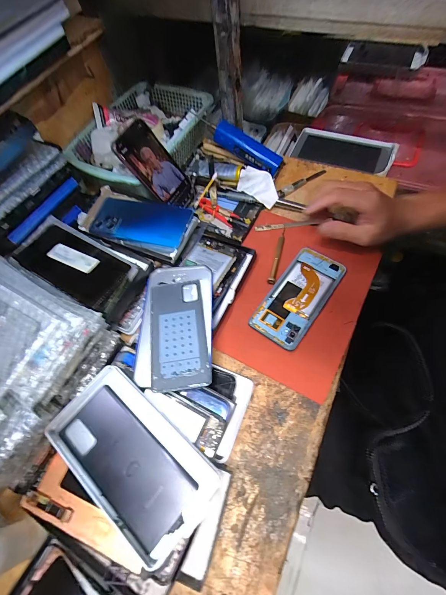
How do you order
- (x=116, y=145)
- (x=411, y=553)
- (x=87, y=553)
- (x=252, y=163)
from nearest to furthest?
(x=87, y=553)
(x=411, y=553)
(x=116, y=145)
(x=252, y=163)

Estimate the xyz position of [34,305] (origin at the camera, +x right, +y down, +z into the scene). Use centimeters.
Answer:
(-19.5, 0.9, 28.8)

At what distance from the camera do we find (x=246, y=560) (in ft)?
0.932

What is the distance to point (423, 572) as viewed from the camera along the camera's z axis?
29.7cm

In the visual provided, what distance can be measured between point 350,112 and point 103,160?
20.68 inches

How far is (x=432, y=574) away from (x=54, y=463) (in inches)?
16.64

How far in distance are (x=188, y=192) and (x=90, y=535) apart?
0.479 m

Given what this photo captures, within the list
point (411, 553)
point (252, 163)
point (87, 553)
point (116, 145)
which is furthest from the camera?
point (252, 163)

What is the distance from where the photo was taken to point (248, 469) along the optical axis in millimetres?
320

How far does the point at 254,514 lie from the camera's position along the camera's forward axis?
301 millimetres

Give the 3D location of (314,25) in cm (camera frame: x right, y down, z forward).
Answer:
(11.4, -34.1, 34.8)

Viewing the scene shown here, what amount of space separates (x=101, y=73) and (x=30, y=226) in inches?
12.28

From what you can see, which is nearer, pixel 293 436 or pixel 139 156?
pixel 293 436

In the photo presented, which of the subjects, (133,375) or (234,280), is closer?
(133,375)

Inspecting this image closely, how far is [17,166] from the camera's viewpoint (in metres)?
0.372

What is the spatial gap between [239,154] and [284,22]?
0.598ft

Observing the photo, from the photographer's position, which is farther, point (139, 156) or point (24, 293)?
point (139, 156)

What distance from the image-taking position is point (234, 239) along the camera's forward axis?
455 millimetres

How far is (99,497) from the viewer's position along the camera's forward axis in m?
0.287

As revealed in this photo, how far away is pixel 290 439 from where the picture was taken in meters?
0.329

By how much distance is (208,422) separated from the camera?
12.44 inches

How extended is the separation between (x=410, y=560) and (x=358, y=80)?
84.0 cm

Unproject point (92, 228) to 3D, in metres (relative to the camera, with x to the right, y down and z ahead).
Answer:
(-0.208, -0.110, 0.444)
